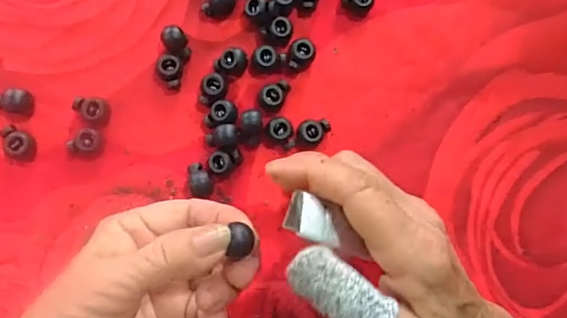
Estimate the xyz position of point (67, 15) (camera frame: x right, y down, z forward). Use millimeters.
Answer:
(-123, -82, 281)

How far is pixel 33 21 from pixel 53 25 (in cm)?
1.0

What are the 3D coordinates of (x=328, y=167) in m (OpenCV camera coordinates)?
(0.019, 0.004, 0.208)

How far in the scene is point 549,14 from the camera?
0.311 metres

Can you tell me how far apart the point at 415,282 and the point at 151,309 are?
0.422 ft

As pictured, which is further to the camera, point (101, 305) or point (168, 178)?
point (168, 178)

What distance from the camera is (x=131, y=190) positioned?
0.918 feet

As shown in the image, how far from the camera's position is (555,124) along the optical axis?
304mm

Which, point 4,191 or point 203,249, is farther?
point 4,191

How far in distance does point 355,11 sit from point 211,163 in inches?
4.88

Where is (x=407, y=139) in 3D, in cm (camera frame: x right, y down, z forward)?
(7.3, -1.2, 29.2)

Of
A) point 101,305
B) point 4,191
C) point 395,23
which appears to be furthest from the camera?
point 395,23

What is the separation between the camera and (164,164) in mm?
283

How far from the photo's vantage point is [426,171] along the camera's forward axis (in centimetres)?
29.3

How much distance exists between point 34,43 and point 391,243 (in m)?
0.221

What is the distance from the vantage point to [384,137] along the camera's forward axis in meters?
0.288

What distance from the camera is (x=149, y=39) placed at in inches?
11.25

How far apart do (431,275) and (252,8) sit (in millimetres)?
172

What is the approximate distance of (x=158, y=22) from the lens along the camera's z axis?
0.287 meters

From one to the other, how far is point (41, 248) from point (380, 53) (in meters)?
0.222

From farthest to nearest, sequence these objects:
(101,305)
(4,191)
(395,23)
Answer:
1. (395,23)
2. (4,191)
3. (101,305)

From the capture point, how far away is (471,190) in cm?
29.6

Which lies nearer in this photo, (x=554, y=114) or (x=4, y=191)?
(x=4, y=191)
